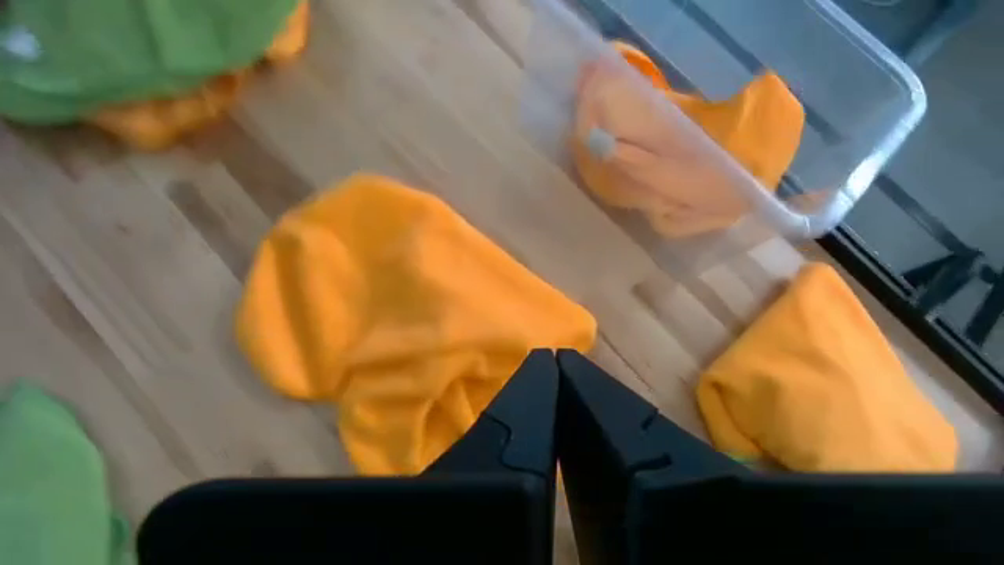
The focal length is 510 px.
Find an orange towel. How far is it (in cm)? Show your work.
Location: (396, 316)
Endpoints: (324, 399), (482, 236)
Apparent span = √((482 − 324)² + (399 − 236)²) = 227 px
Physical span ≈ 16.1 cm
Distance from the camera = focal length × physical span / apparent span = 510 × 16.1 / 227 = 36.2 cm
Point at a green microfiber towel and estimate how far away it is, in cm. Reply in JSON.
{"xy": [65, 528], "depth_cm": 27.2}
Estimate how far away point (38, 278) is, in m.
0.339
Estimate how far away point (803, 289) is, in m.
0.414
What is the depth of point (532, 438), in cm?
6.7
